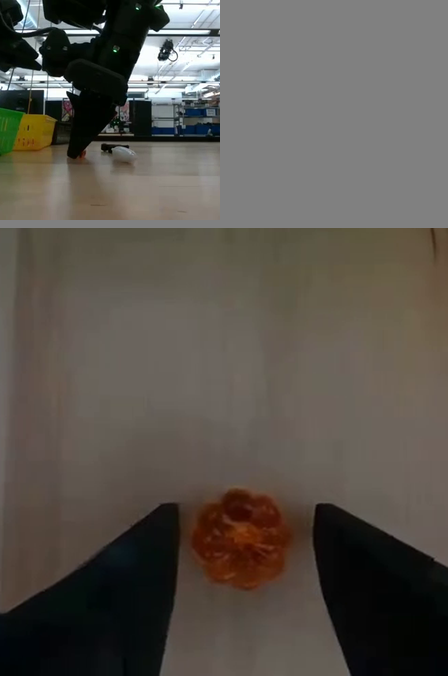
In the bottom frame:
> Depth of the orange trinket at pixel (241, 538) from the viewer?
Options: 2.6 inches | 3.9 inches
3.9 inches
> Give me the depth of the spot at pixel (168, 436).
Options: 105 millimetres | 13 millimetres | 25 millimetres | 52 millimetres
105 millimetres
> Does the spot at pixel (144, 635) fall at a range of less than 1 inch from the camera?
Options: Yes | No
No
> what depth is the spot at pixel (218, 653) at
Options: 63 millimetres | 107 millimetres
107 millimetres
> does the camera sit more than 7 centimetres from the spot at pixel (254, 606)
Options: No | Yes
Yes
